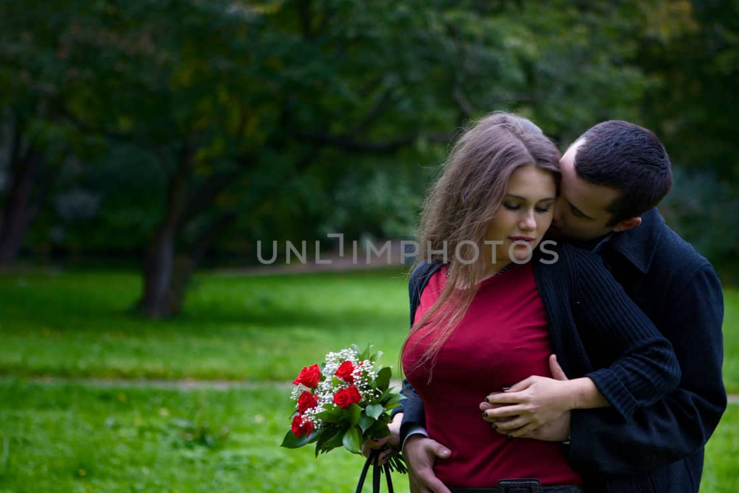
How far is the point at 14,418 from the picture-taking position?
7013mm

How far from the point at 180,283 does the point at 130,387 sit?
744cm

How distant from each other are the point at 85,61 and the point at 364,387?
480 inches

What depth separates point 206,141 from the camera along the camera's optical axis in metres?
15.4

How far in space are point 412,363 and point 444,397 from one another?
0.12m

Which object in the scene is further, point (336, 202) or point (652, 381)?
point (336, 202)

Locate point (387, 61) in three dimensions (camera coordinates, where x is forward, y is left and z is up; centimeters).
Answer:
(1365, -27, 271)

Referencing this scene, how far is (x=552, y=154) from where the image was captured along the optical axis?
2344 millimetres

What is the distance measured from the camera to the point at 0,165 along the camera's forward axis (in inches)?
1443

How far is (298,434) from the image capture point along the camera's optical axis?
2.65m

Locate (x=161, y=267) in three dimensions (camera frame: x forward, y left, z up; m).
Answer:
(15.63, 3.46, -0.35)

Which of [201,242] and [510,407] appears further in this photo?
[201,242]

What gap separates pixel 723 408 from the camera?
2343mm

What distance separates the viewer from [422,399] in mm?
2542

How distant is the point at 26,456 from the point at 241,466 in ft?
4.46

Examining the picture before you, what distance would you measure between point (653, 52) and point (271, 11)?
1606 cm

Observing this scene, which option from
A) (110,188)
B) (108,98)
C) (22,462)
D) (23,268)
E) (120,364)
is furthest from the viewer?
(110,188)

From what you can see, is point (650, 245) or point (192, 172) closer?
point (650, 245)

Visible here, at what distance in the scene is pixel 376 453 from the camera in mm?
2738

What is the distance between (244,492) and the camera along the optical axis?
5.66 metres

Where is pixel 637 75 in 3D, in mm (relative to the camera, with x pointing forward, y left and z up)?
(15231, -4438, 2825)

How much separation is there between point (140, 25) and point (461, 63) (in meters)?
4.72

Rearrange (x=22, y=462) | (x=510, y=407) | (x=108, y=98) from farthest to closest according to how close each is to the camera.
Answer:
(x=108, y=98) → (x=22, y=462) → (x=510, y=407)
